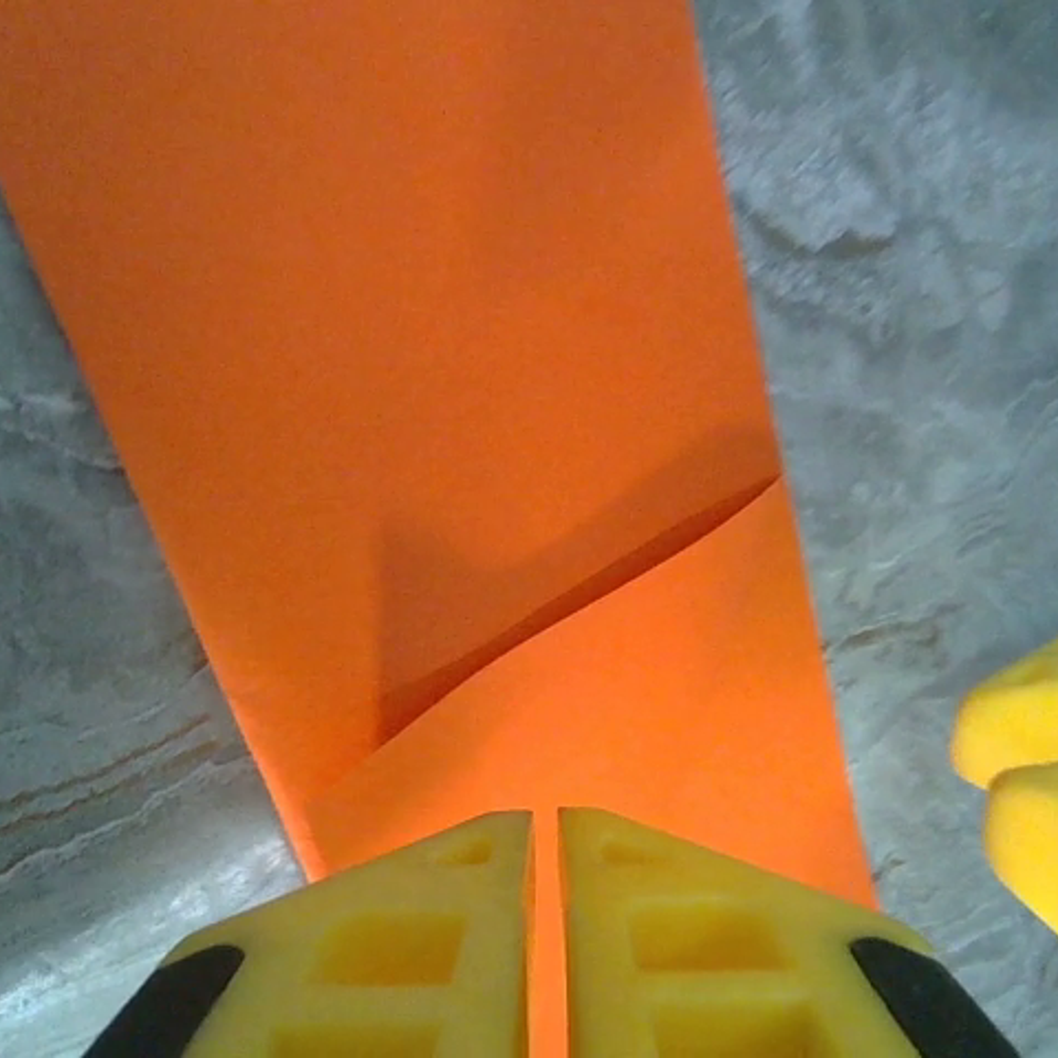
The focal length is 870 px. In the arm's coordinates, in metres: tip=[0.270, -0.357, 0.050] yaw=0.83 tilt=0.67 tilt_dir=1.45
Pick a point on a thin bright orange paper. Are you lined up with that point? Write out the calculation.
Thin bright orange paper: pixel (393, 276)
Spot straight below the gripper: (424, 774)
Gap right in the image ≈ -0.003 m
Gap up in the image ≈ 0.066 m
Image right, in the arm's axes = (cos(yaw), sin(yaw)) = (cos(0.83), sin(0.83)) = (0.675, 0.738)
Image up, in the arm's axes = (-sin(yaw), cos(yaw)) = (-0.738, 0.675)
Move = gap right · image right + gap up · image up = -0.003 · (0.675, 0.738) + 0.066 · (-0.738, 0.675) = (-0.051, 0.042) m
Target = tip + move = (0.270, -0.357) + (-0.051, 0.042) = (0.219, -0.315) m
Length of the move = √((-0.051)² + 0.042²) = 0.066 m
Lined up (within 0.02 m)? 0.066 ≥ 0.02, so no
